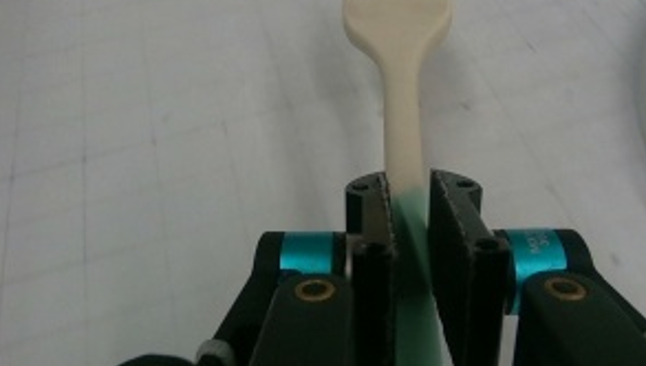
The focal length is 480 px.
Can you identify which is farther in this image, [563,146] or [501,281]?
[563,146]

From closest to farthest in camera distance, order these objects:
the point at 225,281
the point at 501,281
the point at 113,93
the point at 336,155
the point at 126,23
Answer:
the point at 501,281 < the point at 225,281 < the point at 336,155 < the point at 113,93 < the point at 126,23

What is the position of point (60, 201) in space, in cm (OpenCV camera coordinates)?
(-8.3, 0.6, 15.9)

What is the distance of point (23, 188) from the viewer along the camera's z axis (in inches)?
6.43

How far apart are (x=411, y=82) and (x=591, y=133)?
2.97 inches

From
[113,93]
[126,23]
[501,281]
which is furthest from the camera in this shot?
[126,23]

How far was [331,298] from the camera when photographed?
65 millimetres

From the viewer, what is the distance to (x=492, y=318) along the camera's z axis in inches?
2.83

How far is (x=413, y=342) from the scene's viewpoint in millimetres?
85

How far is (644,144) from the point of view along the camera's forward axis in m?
0.148

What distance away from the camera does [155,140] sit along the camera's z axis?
17.0cm

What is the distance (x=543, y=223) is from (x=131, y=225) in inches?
4.90

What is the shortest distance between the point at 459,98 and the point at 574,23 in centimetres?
6.3

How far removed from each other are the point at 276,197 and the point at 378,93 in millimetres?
54

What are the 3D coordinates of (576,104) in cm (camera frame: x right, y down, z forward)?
(8.8, -2.7, 16.0)

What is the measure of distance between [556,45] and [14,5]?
0.754 ft

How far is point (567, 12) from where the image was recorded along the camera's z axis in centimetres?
18.7

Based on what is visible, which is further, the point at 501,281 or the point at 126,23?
the point at 126,23

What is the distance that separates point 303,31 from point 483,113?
0.080 meters

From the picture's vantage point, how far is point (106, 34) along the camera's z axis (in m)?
0.205

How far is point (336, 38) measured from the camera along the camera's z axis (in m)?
0.191

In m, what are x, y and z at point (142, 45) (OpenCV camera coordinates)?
(-0.072, -0.055, 0.199)

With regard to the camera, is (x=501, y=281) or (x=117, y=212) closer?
(x=501, y=281)
